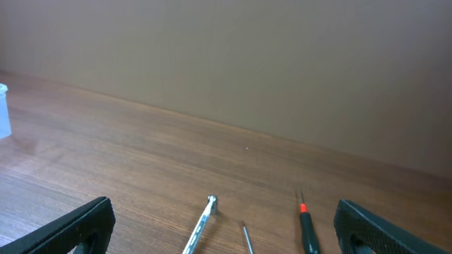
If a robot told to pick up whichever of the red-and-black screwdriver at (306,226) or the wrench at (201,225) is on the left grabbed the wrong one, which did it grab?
The red-and-black screwdriver.
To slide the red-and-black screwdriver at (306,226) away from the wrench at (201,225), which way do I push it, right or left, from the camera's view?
Right.
